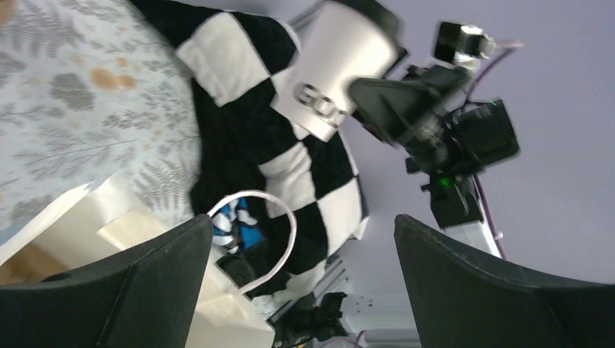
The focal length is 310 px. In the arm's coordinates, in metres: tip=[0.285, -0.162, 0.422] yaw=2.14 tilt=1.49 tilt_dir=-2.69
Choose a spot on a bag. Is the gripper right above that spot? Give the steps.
Bag: pixel (96, 221)
Going straight down, the gripper lands at: (8, 302)
Offset right in the image ≈ -0.023 m, ignoring height (the point only appears right of the landing spot because of the viewpoint)
Offset up in the image ≈ 0.035 m
Image right, in the arm's axes = (cos(yaw), sin(yaw)) = (cos(2.14), sin(2.14)) = (-0.539, 0.842)
Image up, in the arm's axes = (-sin(yaw), cos(yaw)) = (-0.842, -0.539)
Move = offset right × image right + offset up × image up = -0.023 × (-0.539, 0.842) + 0.035 × (-0.842, -0.539) = (-0.017, -0.038) m
New position = tip + move = (0.285, -0.162) + (-0.017, -0.038) = (0.268, -0.200) m
Length of the move = √((-0.017)² + (-0.038)²) = 0.042 m
Lined up (within 0.02 m)? 0.042 ≥ 0.02, so no
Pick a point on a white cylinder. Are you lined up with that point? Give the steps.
White cylinder: pixel (349, 51)
Going straight down, the gripper lands at: (8, 302)
Offset right in the image ≈ 0.048 m
Offset up in the image ≈ 0.170 m
Image right, in the arm's axes = (cos(yaw), sin(yaw)) = (cos(2.14), sin(2.14)) = (-0.539, 0.842)
Image up, in the arm's axes = (-sin(yaw), cos(yaw)) = (-0.842, -0.539)
Move = offset right × image right + offset up × image up = 0.048 × (-0.539, 0.842) + 0.170 × (-0.842, -0.539) = (-0.169, -0.051) m
New position = tip + move = (0.285, -0.162) + (-0.169, -0.051) = (0.116, -0.213) m
Length of the move = √((-0.169)² + (-0.051)²) = 0.177 m
Lined up (within 0.02 m)? 0.177 ≥ 0.02, so no
